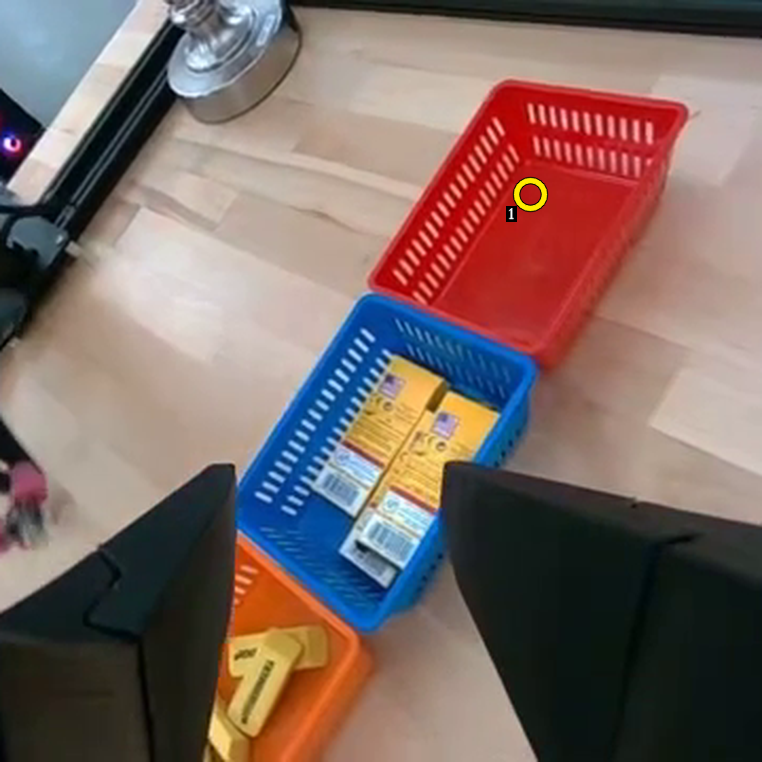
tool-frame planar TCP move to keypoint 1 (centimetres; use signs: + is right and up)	15, 1
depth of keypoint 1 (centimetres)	44
